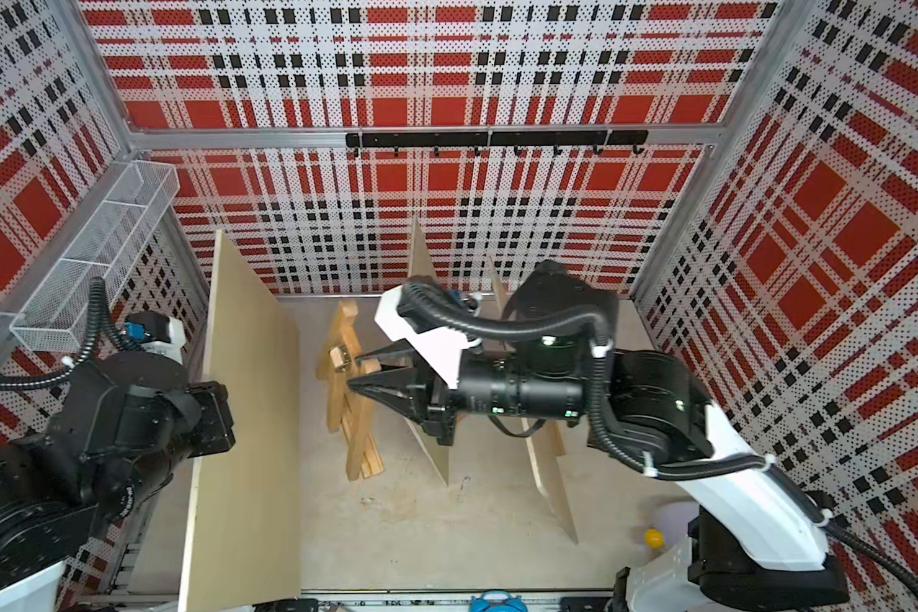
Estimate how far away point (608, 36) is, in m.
0.793
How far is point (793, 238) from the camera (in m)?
0.777
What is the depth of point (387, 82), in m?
0.847
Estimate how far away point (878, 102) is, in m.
0.638
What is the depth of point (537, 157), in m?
0.973
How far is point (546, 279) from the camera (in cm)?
33.4
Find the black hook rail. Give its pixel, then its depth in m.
(598, 139), 0.909 m
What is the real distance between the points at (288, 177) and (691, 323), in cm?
97.8
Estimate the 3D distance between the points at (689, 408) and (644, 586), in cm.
38.8
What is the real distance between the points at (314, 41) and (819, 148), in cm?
85.5
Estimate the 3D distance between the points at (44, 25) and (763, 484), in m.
1.119
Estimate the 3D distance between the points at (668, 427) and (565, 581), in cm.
61.5
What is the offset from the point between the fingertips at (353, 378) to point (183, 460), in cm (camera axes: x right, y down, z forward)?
-15.8, 7.7, -1.2
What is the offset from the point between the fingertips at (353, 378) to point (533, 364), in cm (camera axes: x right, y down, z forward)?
14.3, -1.9, -10.6
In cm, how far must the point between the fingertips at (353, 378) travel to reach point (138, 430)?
18.3
